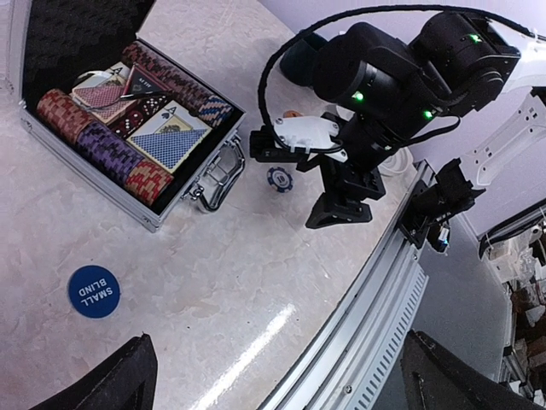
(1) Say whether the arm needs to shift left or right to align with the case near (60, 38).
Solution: left
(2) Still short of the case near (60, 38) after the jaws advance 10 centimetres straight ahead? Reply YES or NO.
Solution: YES
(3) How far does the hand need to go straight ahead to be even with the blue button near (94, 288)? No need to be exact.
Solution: ~0.11 metres
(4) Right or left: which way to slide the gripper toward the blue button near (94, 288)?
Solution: left
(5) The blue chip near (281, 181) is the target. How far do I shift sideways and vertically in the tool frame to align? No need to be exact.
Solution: right: 0.01 metres; down: 0.06 metres
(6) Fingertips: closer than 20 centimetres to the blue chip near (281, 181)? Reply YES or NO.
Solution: NO
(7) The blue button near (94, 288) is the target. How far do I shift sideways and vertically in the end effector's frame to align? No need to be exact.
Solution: left: 0.16 metres; down: 0.08 metres
